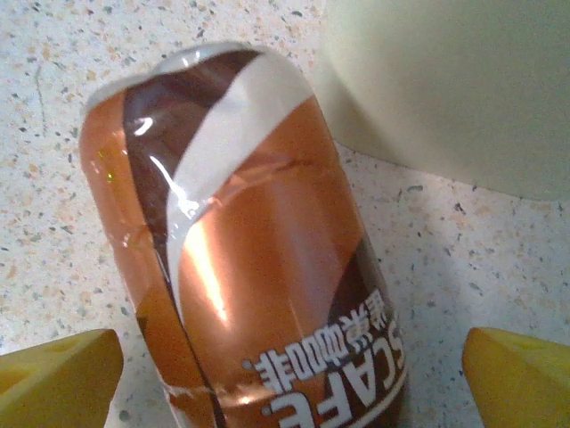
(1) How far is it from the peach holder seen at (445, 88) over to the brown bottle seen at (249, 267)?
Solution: Straight line: 6.6 cm.
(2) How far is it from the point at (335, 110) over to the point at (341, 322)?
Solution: Straight line: 7.9 cm.
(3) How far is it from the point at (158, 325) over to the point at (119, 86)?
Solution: Straight line: 4.5 cm.
